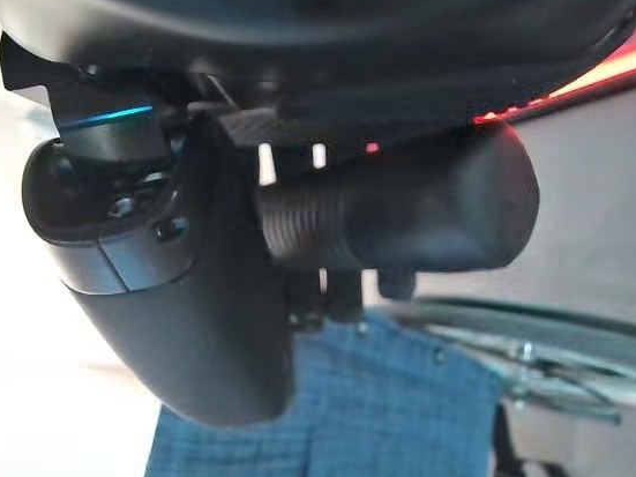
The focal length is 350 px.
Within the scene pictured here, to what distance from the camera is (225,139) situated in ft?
0.218

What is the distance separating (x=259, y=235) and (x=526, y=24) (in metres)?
0.055

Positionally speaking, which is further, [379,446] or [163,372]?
[379,446]

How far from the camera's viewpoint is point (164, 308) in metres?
0.059

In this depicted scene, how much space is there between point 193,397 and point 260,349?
18mm

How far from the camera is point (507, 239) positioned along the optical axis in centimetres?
7.9

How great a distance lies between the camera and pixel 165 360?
2.59 inches

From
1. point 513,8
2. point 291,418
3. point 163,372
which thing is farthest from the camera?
point 291,418

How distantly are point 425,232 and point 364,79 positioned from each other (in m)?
0.037

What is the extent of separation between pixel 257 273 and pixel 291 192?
0.090ft

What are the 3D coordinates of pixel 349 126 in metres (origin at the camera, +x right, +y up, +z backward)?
(0.006, 0.023, -0.075)

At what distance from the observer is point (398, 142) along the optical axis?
0.084 meters

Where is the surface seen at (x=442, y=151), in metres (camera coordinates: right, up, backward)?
(0.027, 0.019, -0.079)

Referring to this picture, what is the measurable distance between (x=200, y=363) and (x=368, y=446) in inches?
6.98

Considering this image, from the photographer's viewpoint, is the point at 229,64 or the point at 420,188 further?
the point at 420,188

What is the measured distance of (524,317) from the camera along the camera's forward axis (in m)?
0.206

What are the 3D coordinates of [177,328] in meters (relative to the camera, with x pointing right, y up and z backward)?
(-0.026, -0.017, -0.062)

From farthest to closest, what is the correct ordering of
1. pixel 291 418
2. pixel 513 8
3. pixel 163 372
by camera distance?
pixel 291 418
pixel 163 372
pixel 513 8

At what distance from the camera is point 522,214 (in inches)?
3.22

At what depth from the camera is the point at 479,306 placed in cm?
21.4

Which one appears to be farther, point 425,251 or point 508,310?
point 508,310

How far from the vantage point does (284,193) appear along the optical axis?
3.63 inches

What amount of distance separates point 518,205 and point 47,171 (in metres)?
0.094
